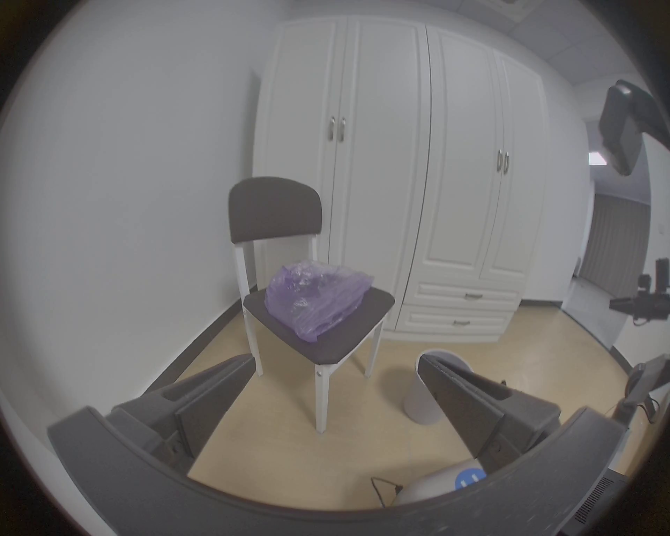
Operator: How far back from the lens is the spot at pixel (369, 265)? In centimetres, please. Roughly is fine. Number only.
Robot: 85
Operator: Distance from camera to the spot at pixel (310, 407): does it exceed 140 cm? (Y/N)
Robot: N
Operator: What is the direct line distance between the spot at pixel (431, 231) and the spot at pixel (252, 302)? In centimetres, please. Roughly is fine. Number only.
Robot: 78
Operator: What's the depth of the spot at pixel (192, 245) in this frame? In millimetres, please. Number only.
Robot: 701
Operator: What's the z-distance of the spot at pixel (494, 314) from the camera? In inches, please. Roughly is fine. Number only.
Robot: 33
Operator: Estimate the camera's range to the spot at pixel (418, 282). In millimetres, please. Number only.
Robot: 846
